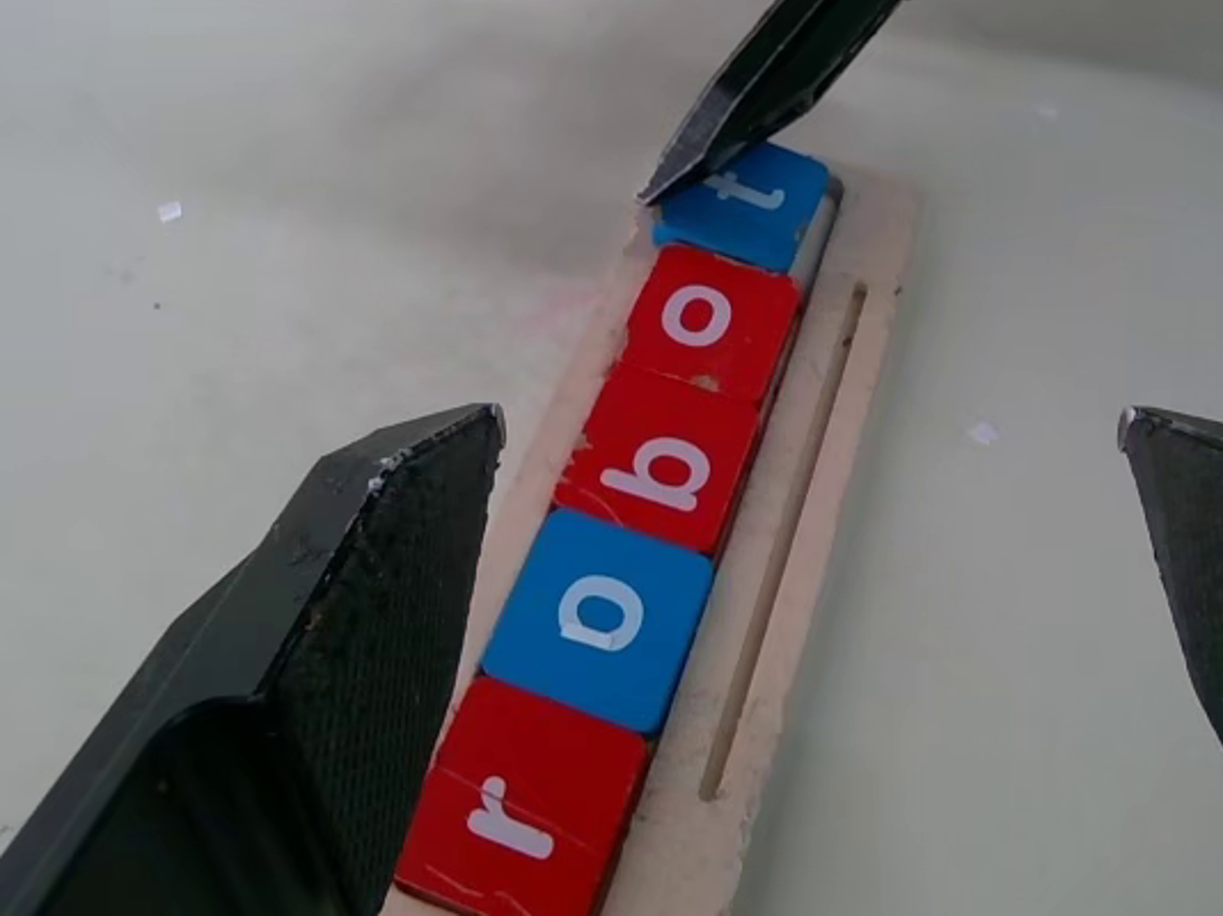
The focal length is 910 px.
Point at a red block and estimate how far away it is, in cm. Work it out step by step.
Pixel: (711, 326)
Edges: (640, 298), (784, 345)
Span in pixels = √((784 − 640)² + (345 − 298)²) = 151 px
Actual span ≈ 3.1 cm
Depth = focal length × actual span / span in pixels = 910 × 3.1 / 151 = 18.7 cm
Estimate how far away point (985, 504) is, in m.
0.176
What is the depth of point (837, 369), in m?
0.190
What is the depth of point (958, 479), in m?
0.179
